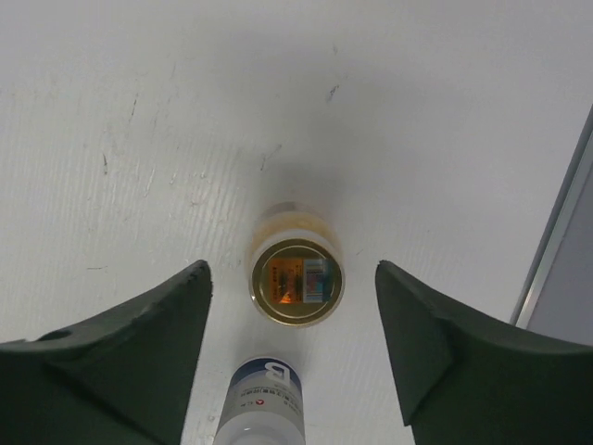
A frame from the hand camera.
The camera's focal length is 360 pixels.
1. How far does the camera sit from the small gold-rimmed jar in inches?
5.8
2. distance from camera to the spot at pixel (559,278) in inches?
10.1
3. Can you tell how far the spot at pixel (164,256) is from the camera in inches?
9.4
